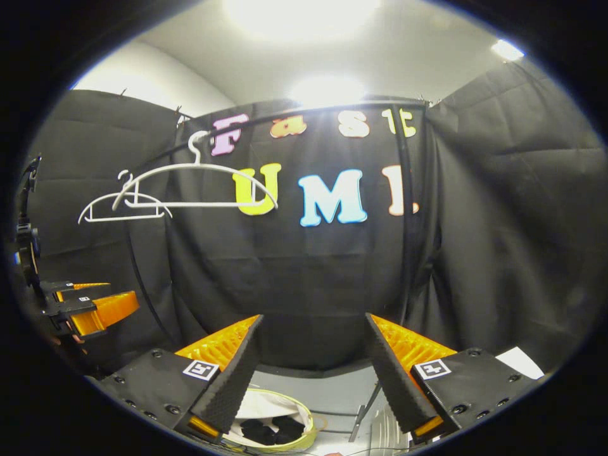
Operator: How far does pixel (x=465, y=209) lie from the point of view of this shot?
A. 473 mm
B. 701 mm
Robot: B
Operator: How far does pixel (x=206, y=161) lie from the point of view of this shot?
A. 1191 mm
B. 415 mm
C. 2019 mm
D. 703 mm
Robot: A
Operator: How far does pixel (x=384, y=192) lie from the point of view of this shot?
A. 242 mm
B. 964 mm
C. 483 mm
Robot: B
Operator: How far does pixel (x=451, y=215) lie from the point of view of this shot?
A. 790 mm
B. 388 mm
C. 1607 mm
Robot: A
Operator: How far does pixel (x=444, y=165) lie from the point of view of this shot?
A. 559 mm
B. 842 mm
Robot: B
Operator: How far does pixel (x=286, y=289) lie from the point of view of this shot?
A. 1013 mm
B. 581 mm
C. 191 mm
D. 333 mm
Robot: A
